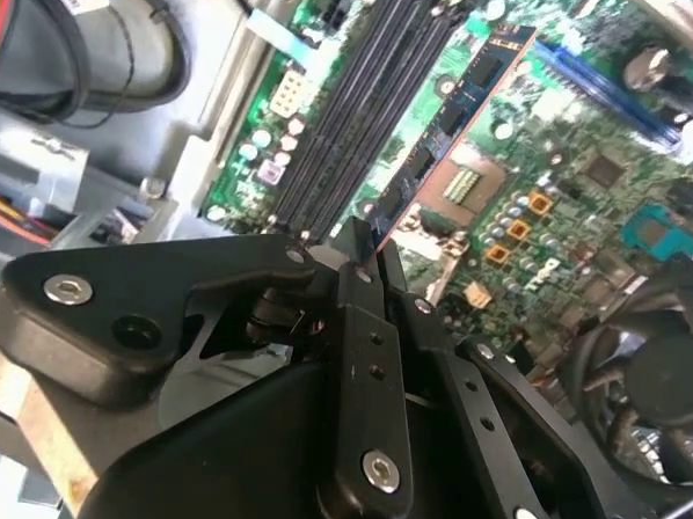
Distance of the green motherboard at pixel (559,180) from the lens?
Roughly 10.0 inches from the viewpoint.
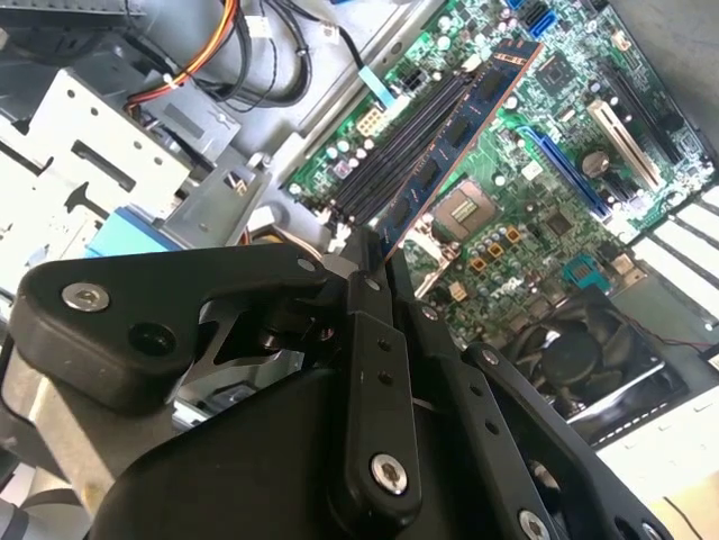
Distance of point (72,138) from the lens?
Roughly 7.4 inches from the viewpoint.
